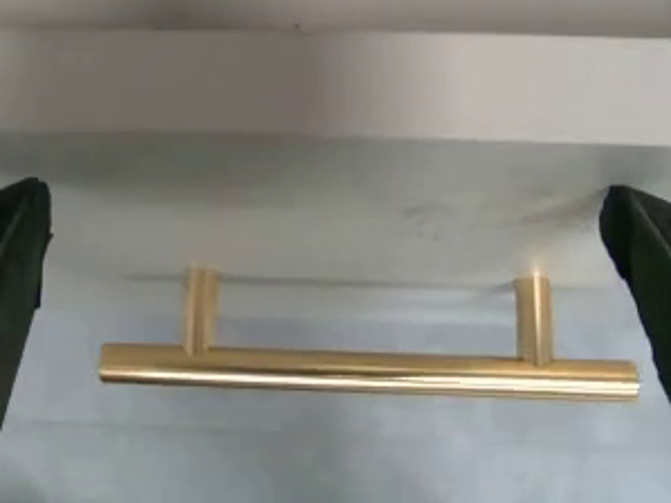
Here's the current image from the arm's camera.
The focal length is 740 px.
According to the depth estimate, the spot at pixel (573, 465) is 67.1cm from the camera.
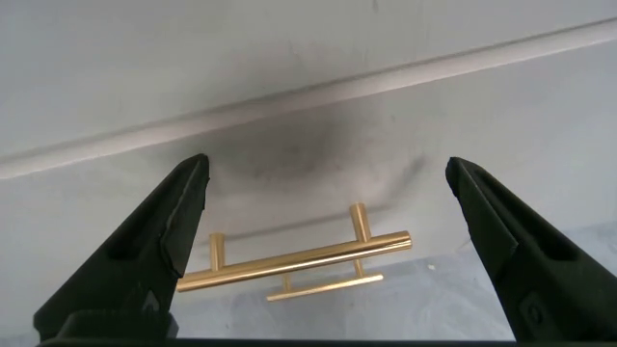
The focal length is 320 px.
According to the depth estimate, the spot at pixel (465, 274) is 60.7cm from the camera.
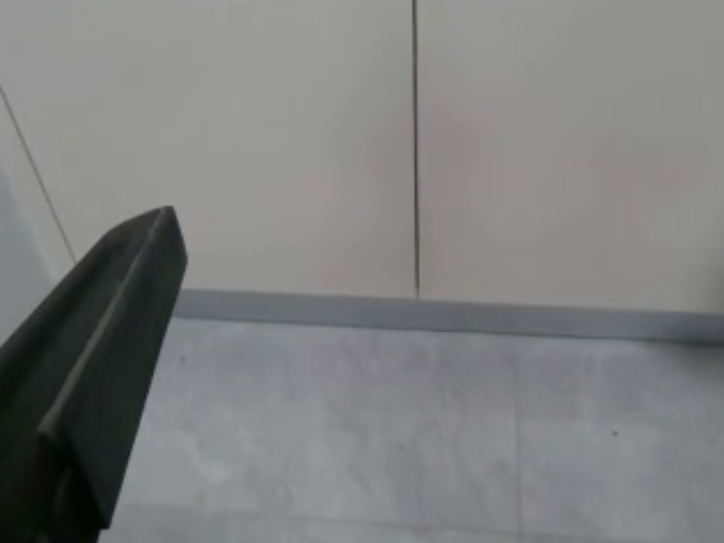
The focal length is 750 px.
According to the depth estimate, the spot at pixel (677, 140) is 71.5cm from the camera.
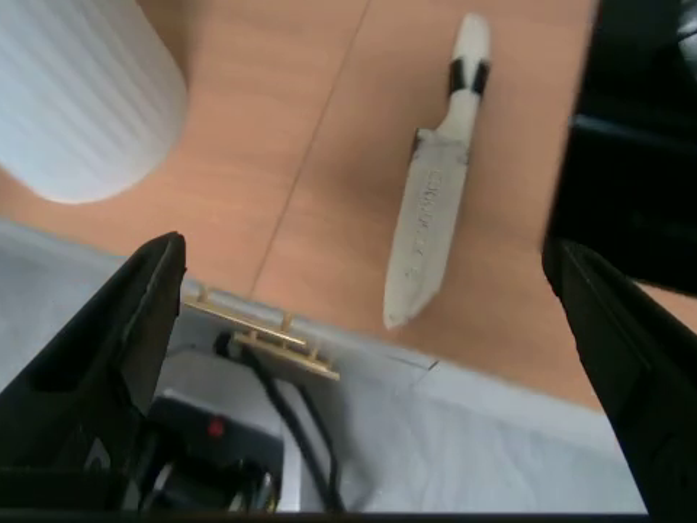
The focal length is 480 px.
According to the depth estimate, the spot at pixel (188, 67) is 43.2cm from the camera.
